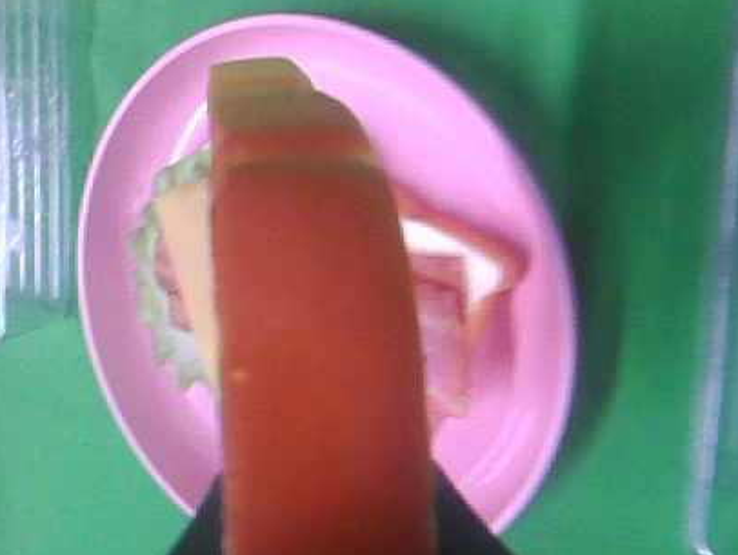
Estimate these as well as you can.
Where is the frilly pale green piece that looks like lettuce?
It is on the plate, partly under a pale orange piece that looks like cheese.

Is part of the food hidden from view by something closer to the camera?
Yes, a large reddish-orange object in front covers part of it.

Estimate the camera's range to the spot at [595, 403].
Roughly 31.1 cm.

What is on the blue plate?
The plate is pink, holding sandwich-like pieces.

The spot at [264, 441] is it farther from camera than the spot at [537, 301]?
No.

